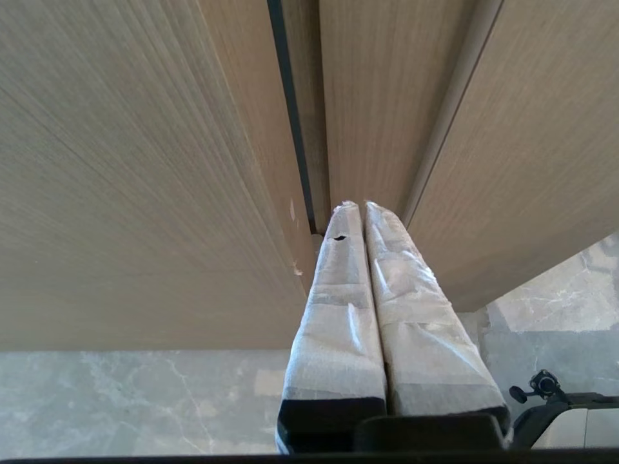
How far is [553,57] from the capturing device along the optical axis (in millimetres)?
153

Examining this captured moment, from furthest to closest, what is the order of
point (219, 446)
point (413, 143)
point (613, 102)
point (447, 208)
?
point (219, 446), point (447, 208), point (413, 143), point (613, 102)

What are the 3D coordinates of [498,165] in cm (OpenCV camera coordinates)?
(10.3, -3.6, 22.7)

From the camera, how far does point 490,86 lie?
16.8cm

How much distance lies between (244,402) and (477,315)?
0.40 meters

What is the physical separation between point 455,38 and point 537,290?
65.6 centimetres

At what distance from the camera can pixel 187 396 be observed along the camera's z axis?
66.7 centimetres

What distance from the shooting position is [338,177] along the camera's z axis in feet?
0.85

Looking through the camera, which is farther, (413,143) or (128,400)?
(128,400)

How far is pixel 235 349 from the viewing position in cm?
68.7

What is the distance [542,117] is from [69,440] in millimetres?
762

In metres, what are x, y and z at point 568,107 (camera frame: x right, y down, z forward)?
(0.113, -0.054, 0.180)

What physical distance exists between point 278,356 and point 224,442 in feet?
0.49

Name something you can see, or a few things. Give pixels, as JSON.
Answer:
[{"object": "wood panels", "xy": [105, 161]}]

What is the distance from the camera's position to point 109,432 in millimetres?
657

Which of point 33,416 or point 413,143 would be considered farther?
point 33,416

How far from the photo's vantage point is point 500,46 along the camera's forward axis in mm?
147

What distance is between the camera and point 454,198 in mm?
264
